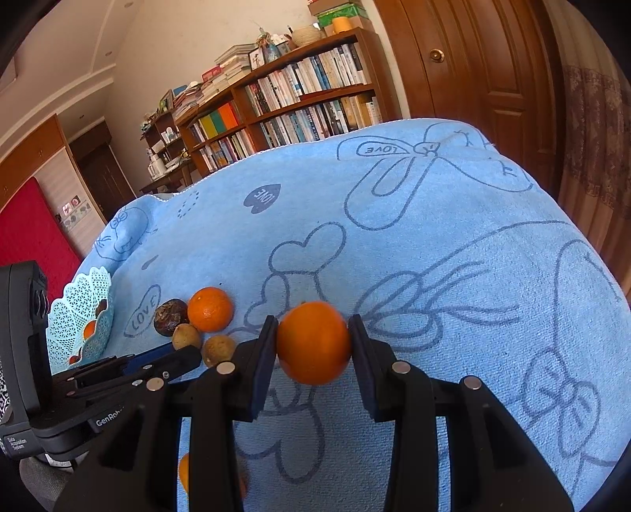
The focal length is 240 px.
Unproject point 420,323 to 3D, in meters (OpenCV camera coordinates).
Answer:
(0.068, 0.040, 0.139)

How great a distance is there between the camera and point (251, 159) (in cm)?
45.2

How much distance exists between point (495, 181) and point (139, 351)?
43.2 centimetres

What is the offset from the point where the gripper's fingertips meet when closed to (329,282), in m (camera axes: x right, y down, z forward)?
(0.012, -0.019, 0.059)

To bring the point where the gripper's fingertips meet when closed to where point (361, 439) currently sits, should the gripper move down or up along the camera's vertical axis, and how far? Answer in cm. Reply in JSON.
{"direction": "down", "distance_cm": 5.7}

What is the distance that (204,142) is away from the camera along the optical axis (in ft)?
5.318

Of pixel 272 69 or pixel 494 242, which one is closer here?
pixel 494 242

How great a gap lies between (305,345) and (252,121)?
147.2 cm

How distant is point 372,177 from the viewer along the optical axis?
0.280m

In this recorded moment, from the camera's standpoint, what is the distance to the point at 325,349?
99 millimetres

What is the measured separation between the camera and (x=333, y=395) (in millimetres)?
124

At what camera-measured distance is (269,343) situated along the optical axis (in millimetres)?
98

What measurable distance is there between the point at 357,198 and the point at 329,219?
42 mm

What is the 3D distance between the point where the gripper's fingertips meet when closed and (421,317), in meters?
0.069

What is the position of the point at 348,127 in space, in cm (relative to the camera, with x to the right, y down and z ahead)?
(17.1, -63.9, 104.7)

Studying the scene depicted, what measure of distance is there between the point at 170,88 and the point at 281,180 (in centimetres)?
237.8

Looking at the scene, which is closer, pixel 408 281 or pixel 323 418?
pixel 323 418

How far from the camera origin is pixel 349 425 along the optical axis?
107 millimetres

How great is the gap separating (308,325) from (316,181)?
0.866 feet

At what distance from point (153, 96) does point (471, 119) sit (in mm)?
2972

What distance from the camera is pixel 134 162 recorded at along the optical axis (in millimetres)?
3251

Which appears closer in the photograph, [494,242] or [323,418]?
[323,418]

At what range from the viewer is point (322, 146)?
0.400 m

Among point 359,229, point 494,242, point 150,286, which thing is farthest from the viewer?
point 150,286

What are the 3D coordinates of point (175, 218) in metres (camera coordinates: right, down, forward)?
(-0.282, -0.084, 0.436)

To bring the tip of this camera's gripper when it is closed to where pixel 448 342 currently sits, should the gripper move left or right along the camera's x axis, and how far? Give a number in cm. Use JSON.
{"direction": "right", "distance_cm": 7.9}

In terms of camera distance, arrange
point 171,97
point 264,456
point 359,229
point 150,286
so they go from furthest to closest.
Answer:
point 171,97, point 150,286, point 359,229, point 264,456
